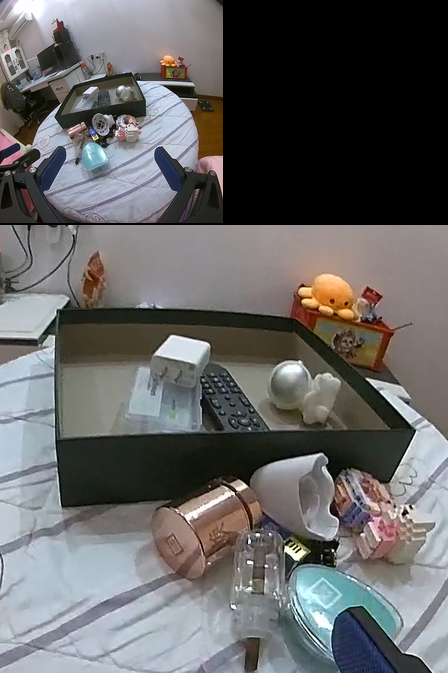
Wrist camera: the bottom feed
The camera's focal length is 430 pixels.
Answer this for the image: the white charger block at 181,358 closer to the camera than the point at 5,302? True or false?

True

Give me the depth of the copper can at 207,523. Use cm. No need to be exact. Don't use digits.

Twenty-three centimetres

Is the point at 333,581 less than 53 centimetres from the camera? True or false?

True

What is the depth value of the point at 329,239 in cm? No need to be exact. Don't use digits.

One hundred thirty-seven centimetres

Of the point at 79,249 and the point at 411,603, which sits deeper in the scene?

The point at 79,249

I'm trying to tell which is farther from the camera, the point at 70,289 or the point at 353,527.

The point at 70,289

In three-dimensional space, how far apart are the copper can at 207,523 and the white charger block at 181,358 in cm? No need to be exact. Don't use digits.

Sixteen centimetres

